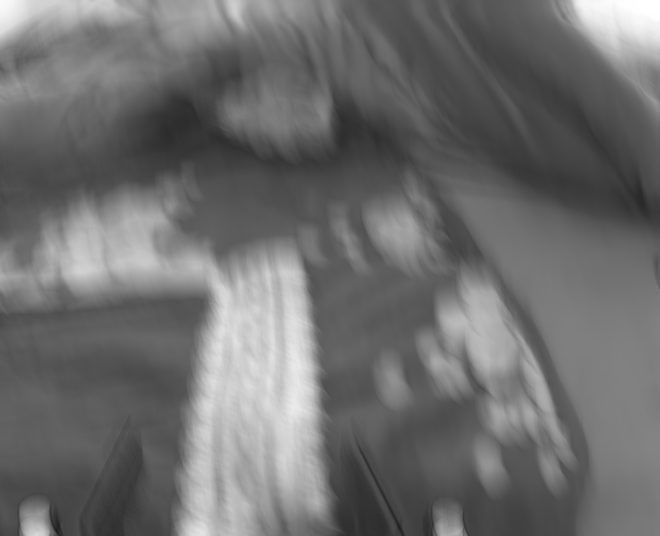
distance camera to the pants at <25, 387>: 0.231 meters
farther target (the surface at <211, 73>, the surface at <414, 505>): the surface at <211, 73>
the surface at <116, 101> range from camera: 0.599 meters
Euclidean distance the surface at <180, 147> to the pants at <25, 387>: 0.444 meters
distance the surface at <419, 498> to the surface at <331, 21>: 0.645 meters
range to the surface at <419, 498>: 0.083 meters
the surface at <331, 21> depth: 0.569 meters
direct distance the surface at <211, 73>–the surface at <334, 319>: 0.484 meters
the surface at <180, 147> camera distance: 0.590 meters
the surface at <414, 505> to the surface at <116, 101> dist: 0.712 meters
